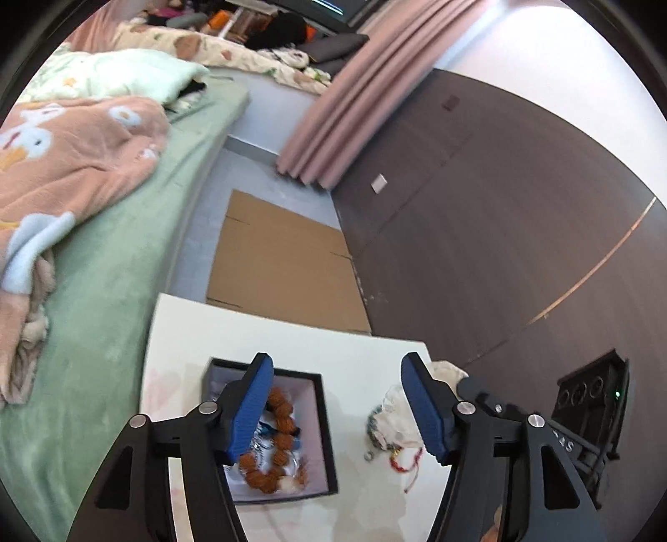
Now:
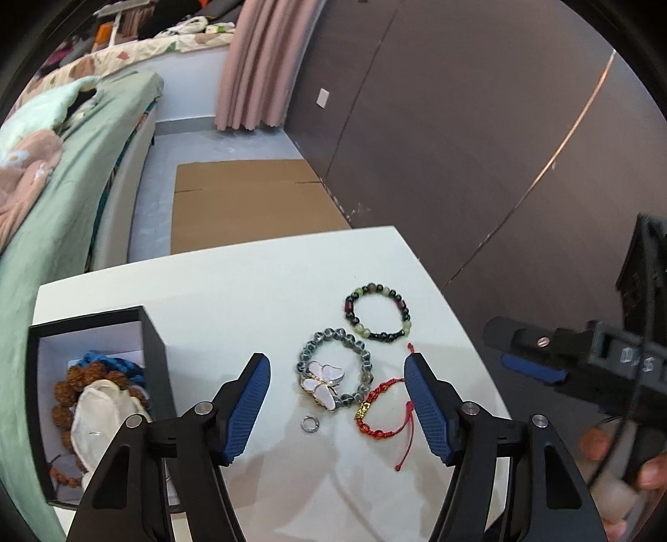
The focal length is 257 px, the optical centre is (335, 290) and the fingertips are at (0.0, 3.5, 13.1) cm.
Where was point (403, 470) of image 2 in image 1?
[408, 493]
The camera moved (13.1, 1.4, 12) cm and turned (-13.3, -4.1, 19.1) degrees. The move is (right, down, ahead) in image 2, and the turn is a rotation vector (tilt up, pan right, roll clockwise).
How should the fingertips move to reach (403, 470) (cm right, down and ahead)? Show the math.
In image 1: (408, 493)
Lens distortion: too large to triangulate
Estimated depth ≈ 16.0 cm
Right of the camera ≈ 5.3 cm
Down from the camera ≈ 14.1 cm
From the fingertips = (right, down, depth) - fingertips = (5.3, 14.1, 16.0) - (0.0, 3.5, 13.1) = (5.3, 10.6, 2.9) cm
Would closing now pinch that exact spot? no
